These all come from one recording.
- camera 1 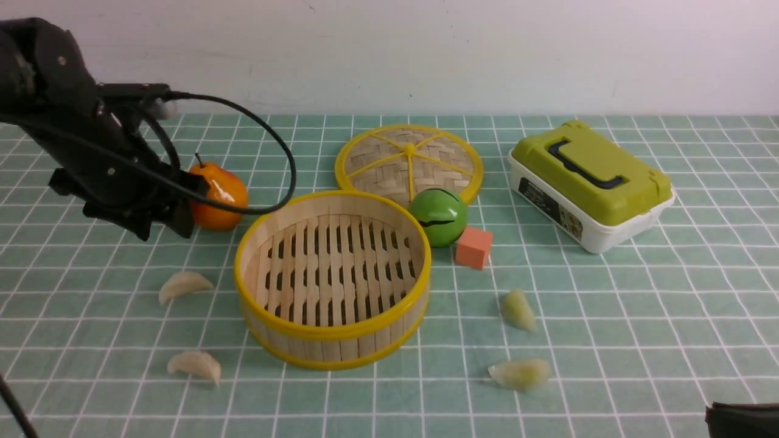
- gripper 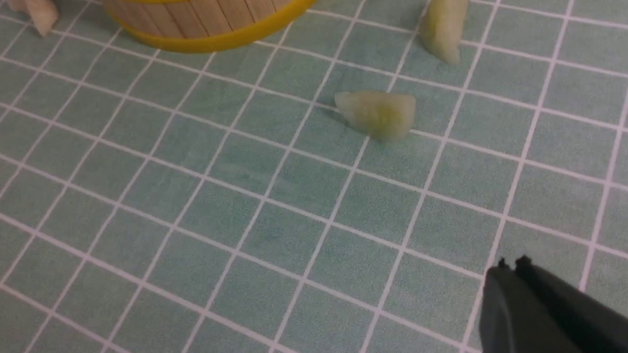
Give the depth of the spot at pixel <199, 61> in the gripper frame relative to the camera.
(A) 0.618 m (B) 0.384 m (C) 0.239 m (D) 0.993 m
(B)
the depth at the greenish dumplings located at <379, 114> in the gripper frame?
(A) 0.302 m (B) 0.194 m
(A)
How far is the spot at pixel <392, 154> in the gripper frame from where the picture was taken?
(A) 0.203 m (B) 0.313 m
(B)
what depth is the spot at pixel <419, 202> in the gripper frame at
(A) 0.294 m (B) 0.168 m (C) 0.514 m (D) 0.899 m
(A)
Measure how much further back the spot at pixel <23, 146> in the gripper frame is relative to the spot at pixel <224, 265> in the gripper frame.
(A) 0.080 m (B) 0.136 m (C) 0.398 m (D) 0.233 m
(A)
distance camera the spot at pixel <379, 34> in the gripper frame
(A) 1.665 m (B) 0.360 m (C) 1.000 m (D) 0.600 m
(B)
